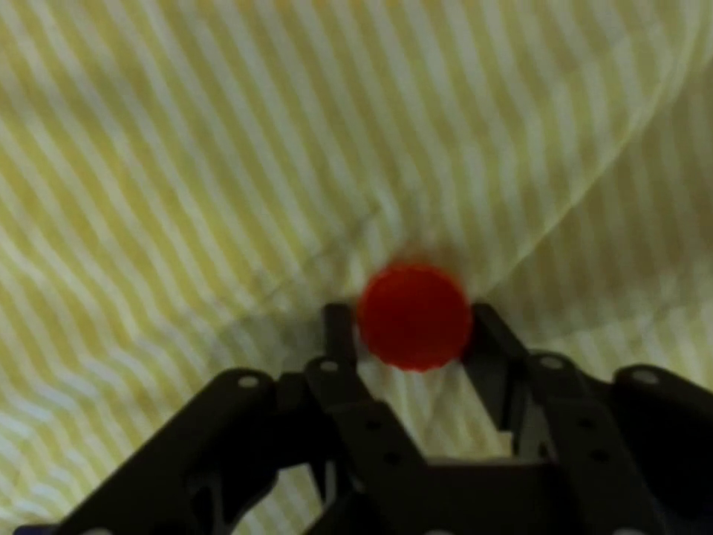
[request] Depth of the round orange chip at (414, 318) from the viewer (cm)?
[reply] 15.3 centimetres
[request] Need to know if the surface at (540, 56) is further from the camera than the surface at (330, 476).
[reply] yes
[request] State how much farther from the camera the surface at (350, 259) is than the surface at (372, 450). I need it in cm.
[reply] 6.2 centimetres
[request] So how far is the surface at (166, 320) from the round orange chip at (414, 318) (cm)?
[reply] 7.0 centimetres
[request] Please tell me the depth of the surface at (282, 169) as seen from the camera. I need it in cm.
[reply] 14.0 centimetres
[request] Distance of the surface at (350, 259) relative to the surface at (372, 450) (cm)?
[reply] 7.0 centimetres
